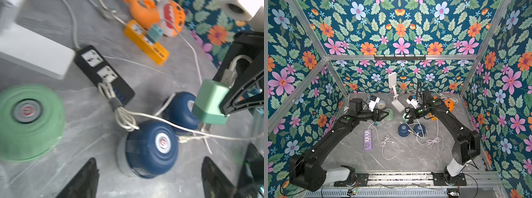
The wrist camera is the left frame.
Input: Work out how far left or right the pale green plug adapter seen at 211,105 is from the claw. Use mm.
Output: About 64 millimetres right.
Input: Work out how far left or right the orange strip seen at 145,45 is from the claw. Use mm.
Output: About 22 millimetres left.
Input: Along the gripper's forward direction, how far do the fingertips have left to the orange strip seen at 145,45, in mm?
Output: Roughly 421 millimetres ahead of the tips.
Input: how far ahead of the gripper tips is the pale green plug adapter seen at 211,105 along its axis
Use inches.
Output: 3.0 inches or so.
